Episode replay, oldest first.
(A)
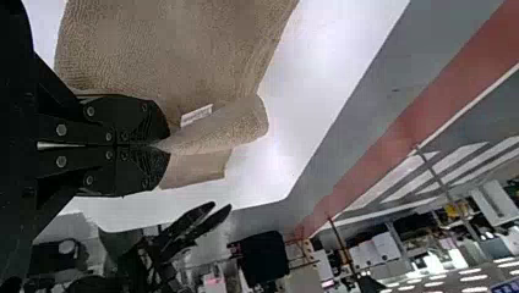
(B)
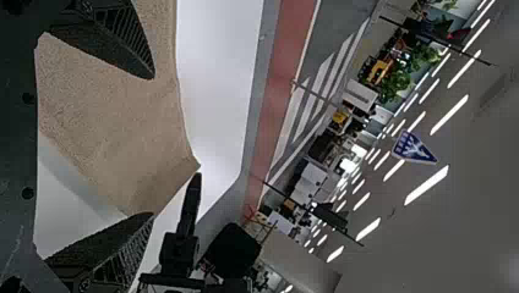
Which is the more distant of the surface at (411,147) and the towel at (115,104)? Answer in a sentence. It's the surface at (411,147).
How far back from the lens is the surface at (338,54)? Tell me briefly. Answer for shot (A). 0.43 m.
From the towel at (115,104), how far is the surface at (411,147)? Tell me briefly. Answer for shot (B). Roughly 3.43 m.
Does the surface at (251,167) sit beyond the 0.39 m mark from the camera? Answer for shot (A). yes
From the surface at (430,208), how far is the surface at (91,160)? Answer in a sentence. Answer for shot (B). I'd say 5.25 m.
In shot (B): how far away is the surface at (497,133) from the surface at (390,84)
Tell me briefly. Best guess: 6.80 m.
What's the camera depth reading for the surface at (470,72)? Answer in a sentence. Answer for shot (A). That's 2.16 m.
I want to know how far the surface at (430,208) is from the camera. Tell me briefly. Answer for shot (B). About 4.45 m.
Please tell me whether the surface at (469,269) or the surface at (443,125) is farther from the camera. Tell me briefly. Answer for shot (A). Farther: the surface at (469,269)
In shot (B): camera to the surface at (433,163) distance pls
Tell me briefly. Looks like 3.06 m.
